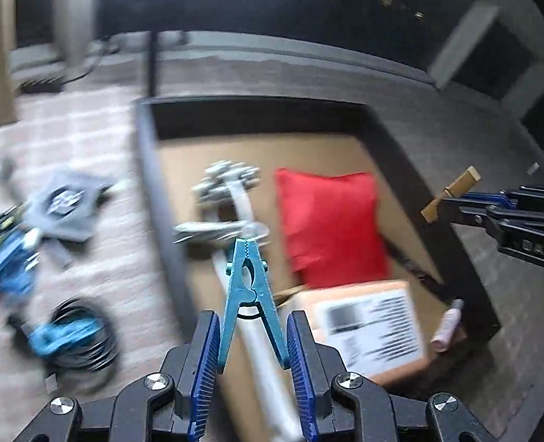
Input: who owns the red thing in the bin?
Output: i can't tell who owns it from a photo.
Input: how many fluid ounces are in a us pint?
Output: 16 fluid ounces
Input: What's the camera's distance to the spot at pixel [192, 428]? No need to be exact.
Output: About 65 millimetres
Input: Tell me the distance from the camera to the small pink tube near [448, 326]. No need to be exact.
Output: About 295 millimetres
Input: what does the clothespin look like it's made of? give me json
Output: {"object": "clothespin", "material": "probably plastic"}
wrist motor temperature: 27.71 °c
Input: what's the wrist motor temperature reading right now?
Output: the wrist motor is reading 27.71 °c.
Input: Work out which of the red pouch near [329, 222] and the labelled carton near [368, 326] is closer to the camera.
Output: The labelled carton
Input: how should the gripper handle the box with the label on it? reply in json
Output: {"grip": "hold opposite sides", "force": "gentle to moderate", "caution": "don't crush the sides"}
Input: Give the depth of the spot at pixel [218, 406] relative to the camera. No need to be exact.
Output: About 173 millimetres
